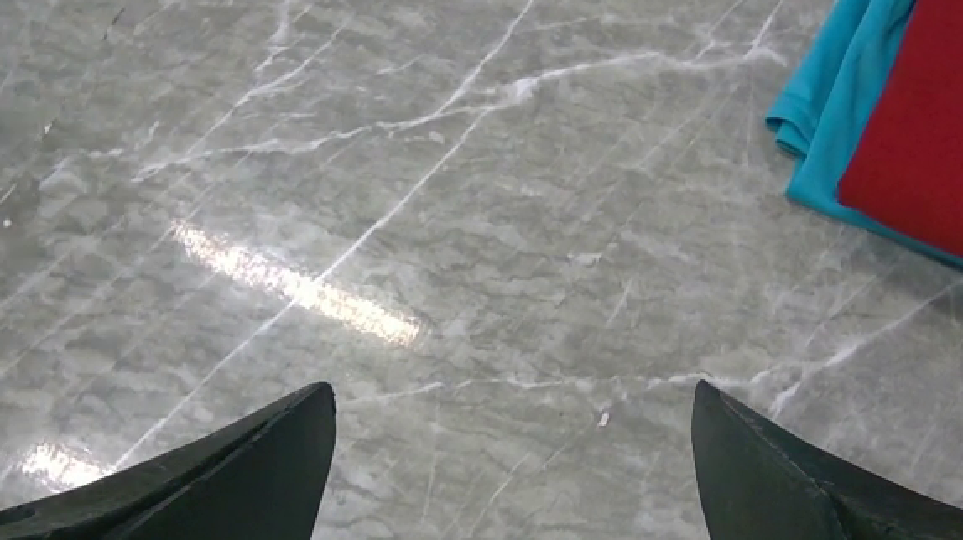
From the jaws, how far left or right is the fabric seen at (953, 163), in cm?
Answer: Right 19 centimeters.
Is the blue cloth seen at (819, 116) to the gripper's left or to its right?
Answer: Right.
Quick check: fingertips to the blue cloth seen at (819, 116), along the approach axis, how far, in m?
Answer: ~0.22 meters.
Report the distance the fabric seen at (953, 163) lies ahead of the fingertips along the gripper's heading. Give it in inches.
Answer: ~6 inches.
